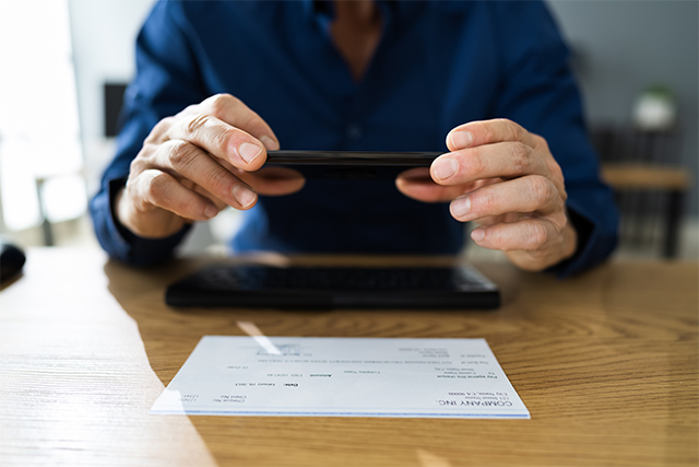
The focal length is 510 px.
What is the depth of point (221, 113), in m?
0.382
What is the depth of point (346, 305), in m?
0.416
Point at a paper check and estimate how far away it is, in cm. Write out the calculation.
Pixel: (341, 378)
Edge pixels: (174, 378), (511, 385)
Span in the image = √((511 − 174)² + (385 − 378)²) = 337 px
Physical span ≈ 20.4 cm
Distance = focal length × physical span ÷ span in the image = 510 × 20.4 ÷ 337 = 30.9 cm
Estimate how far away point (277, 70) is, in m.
0.629
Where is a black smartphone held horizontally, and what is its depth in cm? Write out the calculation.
Pixel: (350, 162)
Edge pixels: (264, 164), (441, 153)
Span in the image = √((441 − 264)² + (164 − 153)²) = 177 px
Physical span ≈ 11.9 cm
Distance = focal length × physical span ÷ span in the image = 510 × 11.9 ÷ 177 = 34.3 cm
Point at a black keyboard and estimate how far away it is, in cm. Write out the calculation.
Pixel: (333, 288)
Edge pixels: (169, 288), (497, 291)
Span in the image = √((497 − 169)² + (291 − 288)²) = 328 px
Physical span ≈ 27.1 cm
Distance = focal length × physical span ÷ span in the image = 510 × 27.1 ÷ 328 = 42.1 cm
